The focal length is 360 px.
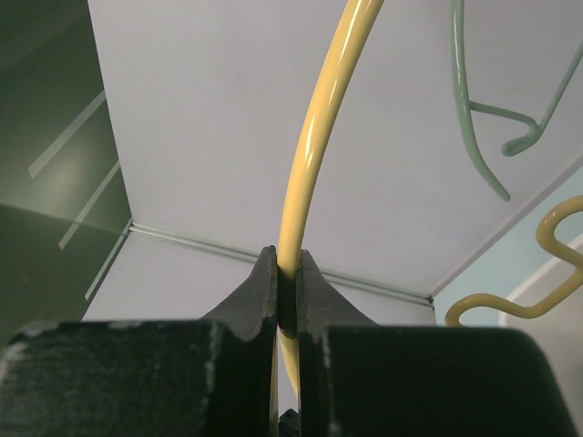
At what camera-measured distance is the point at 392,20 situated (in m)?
0.558

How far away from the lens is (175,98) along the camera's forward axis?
727 millimetres

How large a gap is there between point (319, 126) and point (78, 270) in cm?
121.2

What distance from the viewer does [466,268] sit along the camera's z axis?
96.7 centimetres

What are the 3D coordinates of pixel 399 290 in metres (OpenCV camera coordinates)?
(0.332, 0.224, 1.138)

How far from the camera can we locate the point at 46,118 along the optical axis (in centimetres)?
103.7

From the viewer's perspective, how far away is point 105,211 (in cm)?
116.0

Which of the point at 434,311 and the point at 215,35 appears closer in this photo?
the point at 215,35

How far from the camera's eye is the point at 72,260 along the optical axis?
1.103 meters

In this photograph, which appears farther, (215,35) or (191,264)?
(191,264)

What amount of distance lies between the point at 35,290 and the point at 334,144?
965 millimetres

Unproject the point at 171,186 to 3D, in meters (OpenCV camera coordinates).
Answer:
(-0.327, -0.092, 0.938)

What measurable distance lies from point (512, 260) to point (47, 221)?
1329 millimetres

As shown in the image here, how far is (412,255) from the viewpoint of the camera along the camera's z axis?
0.999m

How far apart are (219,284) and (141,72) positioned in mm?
617

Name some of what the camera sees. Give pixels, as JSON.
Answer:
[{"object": "yellow hanger", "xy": [311, 137]}]

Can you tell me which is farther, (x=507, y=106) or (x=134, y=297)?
(x=134, y=297)

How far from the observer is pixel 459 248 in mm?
949
